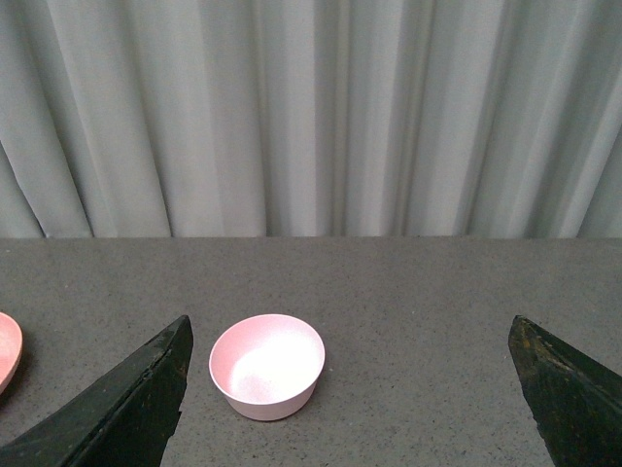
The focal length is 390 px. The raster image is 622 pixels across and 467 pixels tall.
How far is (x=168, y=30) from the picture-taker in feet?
1.771

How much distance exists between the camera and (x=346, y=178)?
696mm

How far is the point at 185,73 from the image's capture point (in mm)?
570

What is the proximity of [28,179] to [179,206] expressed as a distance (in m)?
0.242

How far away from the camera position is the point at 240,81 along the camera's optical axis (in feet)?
1.906

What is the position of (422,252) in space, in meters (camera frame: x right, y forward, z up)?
(0.194, 0.679, -0.025)

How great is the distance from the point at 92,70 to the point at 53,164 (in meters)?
0.185

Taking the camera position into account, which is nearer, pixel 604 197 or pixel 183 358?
pixel 183 358

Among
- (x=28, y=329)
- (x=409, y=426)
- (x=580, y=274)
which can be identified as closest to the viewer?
(x=409, y=426)

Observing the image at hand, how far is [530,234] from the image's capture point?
747 mm

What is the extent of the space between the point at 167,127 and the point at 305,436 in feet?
1.629

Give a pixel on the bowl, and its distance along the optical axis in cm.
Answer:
(268, 365), 43.6 cm

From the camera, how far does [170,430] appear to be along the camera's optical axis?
8.6 cm

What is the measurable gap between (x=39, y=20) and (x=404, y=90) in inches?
21.36

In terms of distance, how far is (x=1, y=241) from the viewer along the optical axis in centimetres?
69.3

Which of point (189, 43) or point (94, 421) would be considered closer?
point (94, 421)

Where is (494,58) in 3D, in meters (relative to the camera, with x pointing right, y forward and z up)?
(0.274, 0.576, 0.269)

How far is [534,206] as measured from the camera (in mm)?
706
